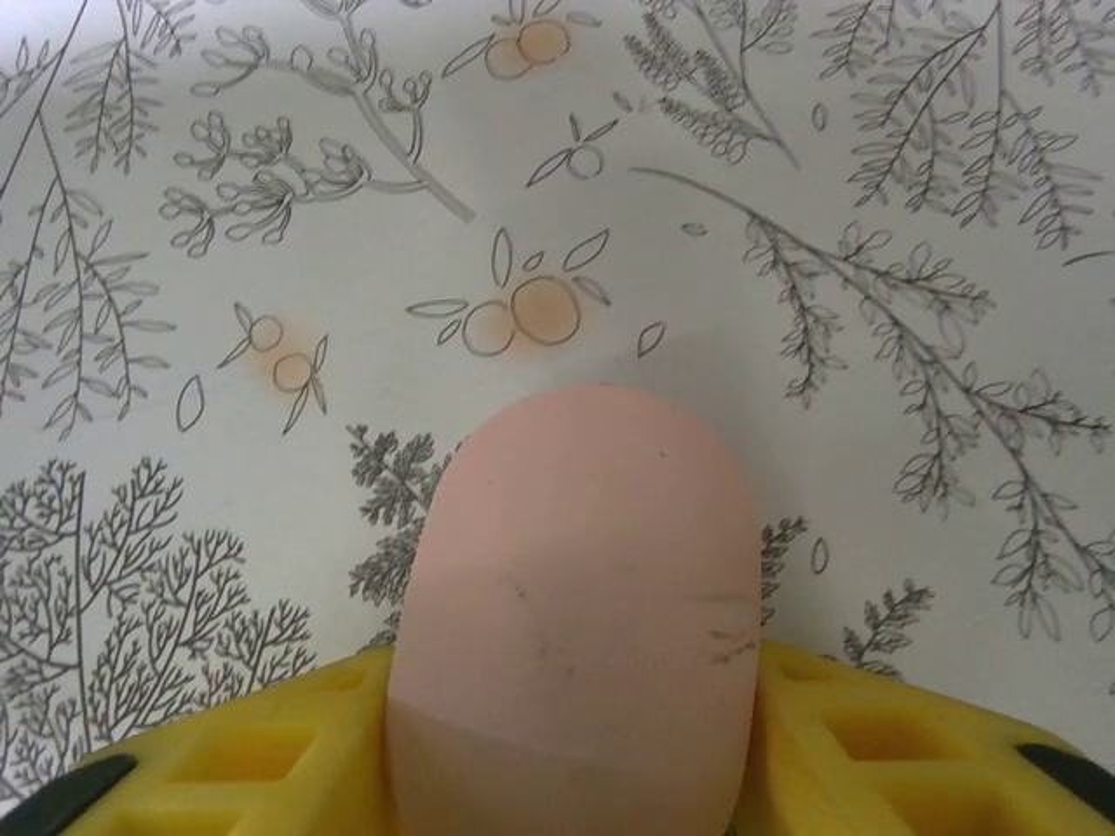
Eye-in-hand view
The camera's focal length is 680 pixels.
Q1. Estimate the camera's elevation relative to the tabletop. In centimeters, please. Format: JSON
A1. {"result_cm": 10.4}

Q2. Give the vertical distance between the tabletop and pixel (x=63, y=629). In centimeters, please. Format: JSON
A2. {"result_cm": 0.0}

